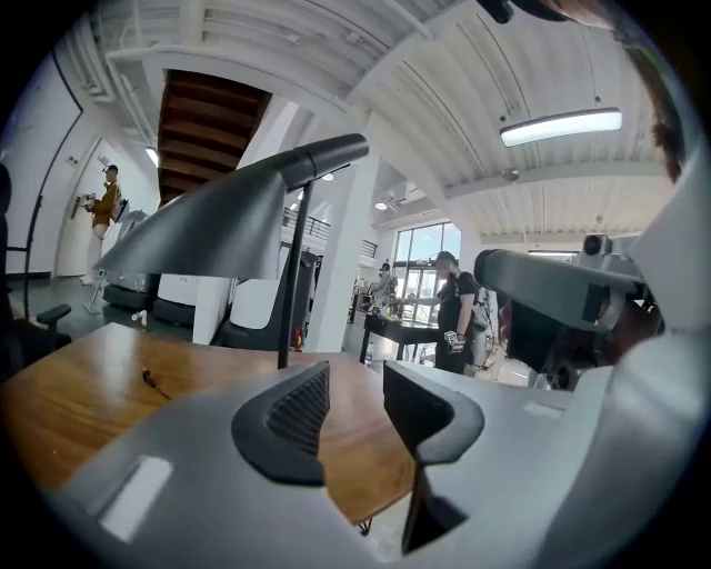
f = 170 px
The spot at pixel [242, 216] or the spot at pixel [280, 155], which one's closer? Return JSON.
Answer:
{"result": "spot at pixel [242, 216]"}
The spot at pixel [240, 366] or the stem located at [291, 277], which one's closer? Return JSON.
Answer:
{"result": "stem located at [291, 277]"}
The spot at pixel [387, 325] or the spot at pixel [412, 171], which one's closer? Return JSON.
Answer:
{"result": "spot at pixel [387, 325]"}
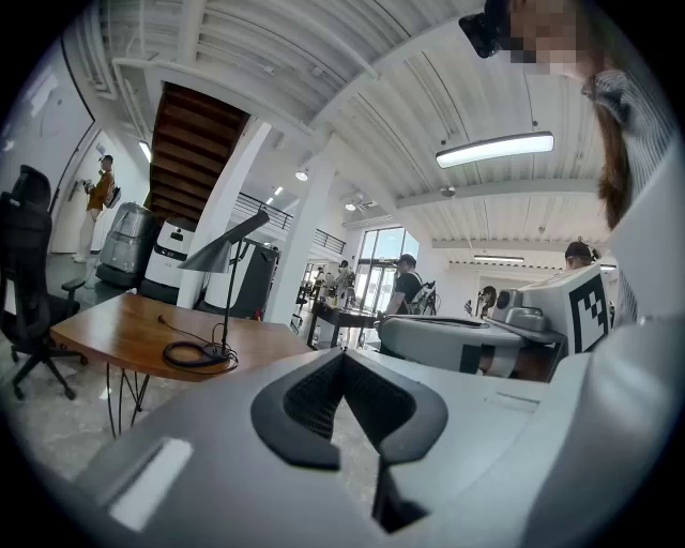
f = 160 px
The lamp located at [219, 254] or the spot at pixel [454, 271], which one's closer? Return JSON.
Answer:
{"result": "lamp located at [219, 254]"}
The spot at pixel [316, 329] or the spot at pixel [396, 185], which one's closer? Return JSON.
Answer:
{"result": "spot at pixel [316, 329]"}
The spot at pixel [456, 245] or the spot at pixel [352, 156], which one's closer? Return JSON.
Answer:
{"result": "spot at pixel [352, 156]"}
